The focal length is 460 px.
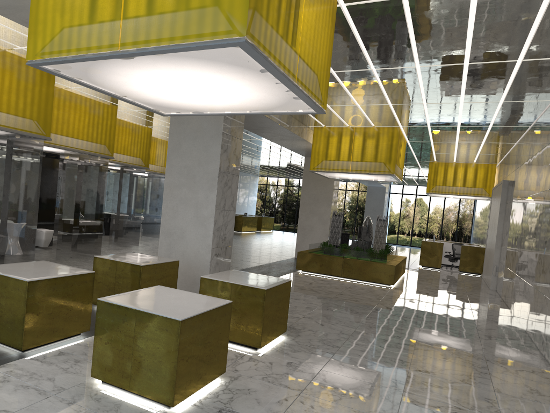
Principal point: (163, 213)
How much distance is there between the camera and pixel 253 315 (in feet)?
26.4

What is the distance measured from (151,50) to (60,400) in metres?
4.22

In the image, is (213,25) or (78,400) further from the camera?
(78,400)

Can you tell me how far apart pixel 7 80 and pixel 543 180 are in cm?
1382

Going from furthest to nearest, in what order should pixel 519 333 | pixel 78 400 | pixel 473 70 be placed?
pixel 519 333
pixel 473 70
pixel 78 400

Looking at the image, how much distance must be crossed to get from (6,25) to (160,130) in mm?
14063

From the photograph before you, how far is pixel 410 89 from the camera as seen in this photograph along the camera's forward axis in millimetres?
11757

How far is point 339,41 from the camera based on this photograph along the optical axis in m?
8.90

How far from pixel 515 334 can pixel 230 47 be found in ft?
37.5

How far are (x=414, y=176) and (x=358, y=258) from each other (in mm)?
20688

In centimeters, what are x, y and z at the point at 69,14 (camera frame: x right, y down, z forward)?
(-114, -243, 561)

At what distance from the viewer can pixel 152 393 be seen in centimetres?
558

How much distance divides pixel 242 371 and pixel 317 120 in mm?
12443

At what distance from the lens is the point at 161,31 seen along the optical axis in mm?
4899

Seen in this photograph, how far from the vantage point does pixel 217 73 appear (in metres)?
5.66

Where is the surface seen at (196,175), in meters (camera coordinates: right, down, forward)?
(0.87, -1.00, 12.16)

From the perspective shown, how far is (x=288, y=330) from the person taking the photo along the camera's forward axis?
968 centimetres

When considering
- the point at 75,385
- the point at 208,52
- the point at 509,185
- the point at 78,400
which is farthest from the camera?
the point at 509,185

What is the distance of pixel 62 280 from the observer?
7.40 m

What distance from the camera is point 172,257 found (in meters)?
12.5

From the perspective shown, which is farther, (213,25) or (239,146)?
(239,146)

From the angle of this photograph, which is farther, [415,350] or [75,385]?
[415,350]

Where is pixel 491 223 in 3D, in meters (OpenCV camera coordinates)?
(15.75, 0.50, 22.04)
